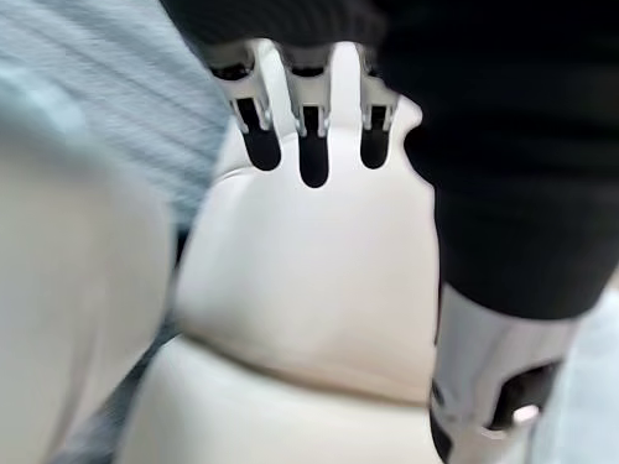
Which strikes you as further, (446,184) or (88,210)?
(88,210)

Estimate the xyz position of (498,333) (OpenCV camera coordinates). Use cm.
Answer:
(3.3, 1.8, 6.3)

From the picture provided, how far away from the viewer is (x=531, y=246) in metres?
0.054

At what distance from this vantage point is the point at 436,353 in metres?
0.079

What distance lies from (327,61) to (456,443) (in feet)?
0.349

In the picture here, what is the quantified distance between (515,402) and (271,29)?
8.5 cm

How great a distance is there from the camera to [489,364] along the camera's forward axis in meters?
0.066

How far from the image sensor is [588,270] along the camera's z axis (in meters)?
0.054

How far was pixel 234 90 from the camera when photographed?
0.428 ft

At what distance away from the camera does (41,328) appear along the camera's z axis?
0.243 meters

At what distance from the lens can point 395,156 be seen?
12.83 inches

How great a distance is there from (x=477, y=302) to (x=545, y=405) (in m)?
0.030

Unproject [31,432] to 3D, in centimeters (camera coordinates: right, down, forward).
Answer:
(-17.2, 12.5, 25.3)

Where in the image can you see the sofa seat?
(320, 291)

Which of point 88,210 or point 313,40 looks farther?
point 88,210

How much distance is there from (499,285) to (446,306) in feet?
0.045

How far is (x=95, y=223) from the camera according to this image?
282mm
